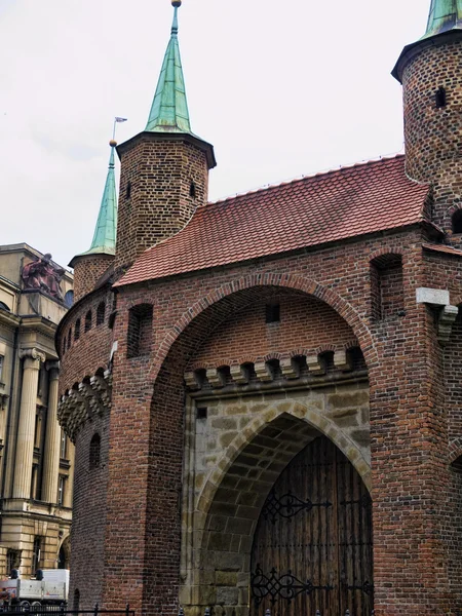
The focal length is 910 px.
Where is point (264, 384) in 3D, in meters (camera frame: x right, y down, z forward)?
(0.59, 1.36, 16.25)

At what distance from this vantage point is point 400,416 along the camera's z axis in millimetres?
13383

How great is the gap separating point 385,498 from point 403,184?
18.4ft

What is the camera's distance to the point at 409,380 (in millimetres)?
13461

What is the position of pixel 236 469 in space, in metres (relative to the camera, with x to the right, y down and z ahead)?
(0.10, 2.98, 16.89)

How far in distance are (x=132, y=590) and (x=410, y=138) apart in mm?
9170

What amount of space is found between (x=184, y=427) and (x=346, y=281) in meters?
4.39

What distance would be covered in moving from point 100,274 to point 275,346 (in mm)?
10236

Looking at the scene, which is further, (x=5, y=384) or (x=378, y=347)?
(x=5, y=384)

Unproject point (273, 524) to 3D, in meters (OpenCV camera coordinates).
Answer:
(0.81, 4.10, 17.34)

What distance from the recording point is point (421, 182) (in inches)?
616

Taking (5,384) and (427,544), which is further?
(5,384)

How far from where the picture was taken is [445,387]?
1380 cm

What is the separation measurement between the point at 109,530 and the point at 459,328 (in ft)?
22.8

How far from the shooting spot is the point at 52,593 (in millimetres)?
34594

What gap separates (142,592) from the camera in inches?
601

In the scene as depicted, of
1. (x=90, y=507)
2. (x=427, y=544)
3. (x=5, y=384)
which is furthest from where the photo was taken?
(x=5, y=384)

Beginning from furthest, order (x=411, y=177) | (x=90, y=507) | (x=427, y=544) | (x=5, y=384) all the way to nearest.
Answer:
(x=5, y=384), (x=90, y=507), (x=411, y=177), (x=427, y=544)

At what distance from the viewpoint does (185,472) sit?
1667cm

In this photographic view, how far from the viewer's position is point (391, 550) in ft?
42.6

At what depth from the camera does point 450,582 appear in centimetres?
1288

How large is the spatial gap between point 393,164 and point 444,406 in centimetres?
508

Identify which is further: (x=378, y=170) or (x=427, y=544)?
(x=378, y=170)
